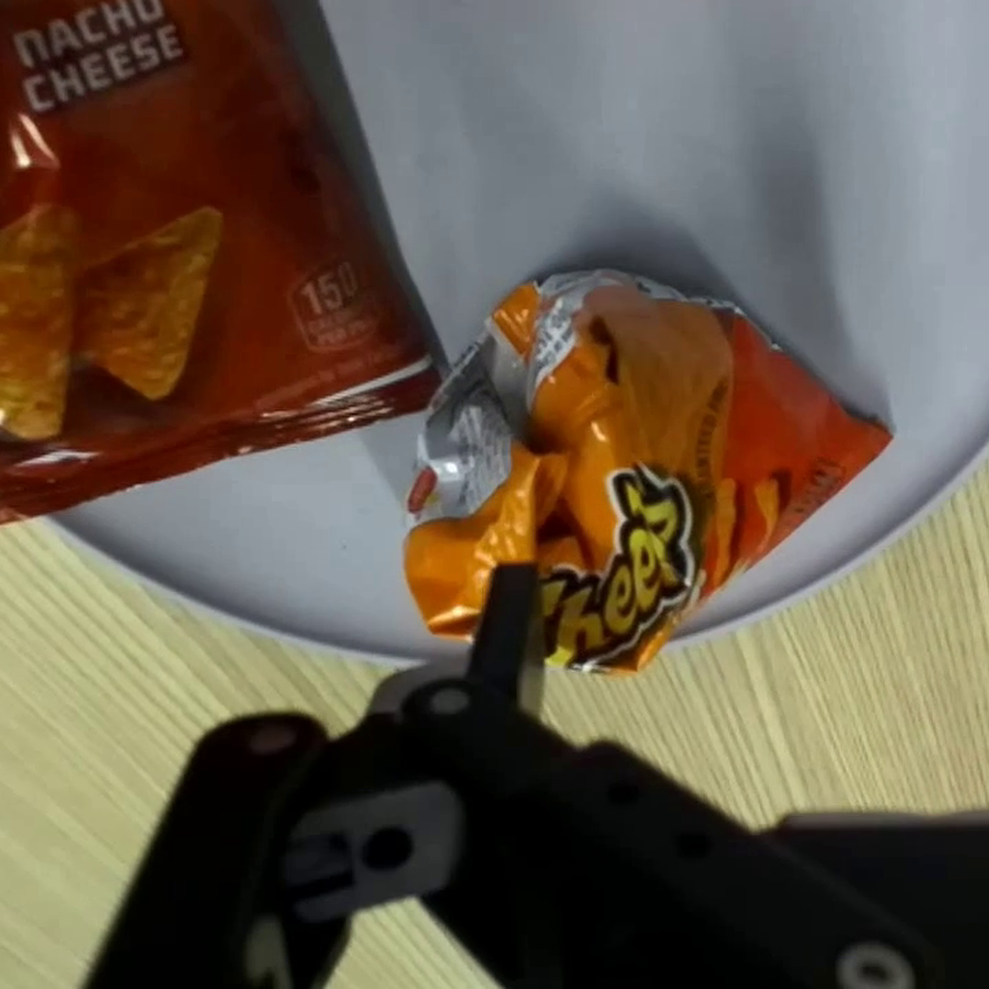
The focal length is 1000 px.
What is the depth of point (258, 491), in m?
0.249
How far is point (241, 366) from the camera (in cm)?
19.8
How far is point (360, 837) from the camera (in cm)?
10.1
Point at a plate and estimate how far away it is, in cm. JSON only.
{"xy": [947, 179], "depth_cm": 20.8}
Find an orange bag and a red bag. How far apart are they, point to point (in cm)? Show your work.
Orange bag: pixel (635, 452), depth ≈ 17.1 cm
Red bag: pixel (106, 290), depth ≈ 17.4 cm
Offset in the image plane ≈ 9.6 cm
Depth offset = 17.4 − 17.1 = 0.3 cm
Distance = √(offset in the image plane² + depth offset²) = √(9.6² + 0.3²) = 9.6 cm
